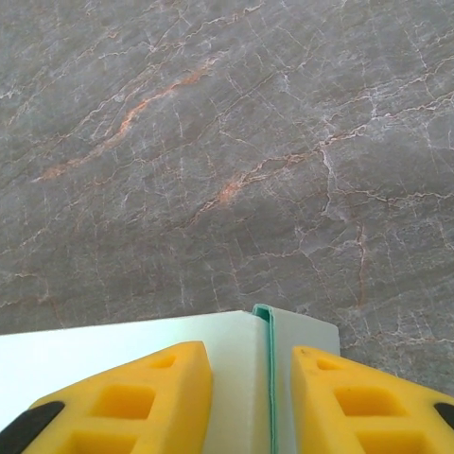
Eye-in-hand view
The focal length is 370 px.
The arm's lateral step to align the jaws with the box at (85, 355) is 50 mm to the left.
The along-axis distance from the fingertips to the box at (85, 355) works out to 15 mm.
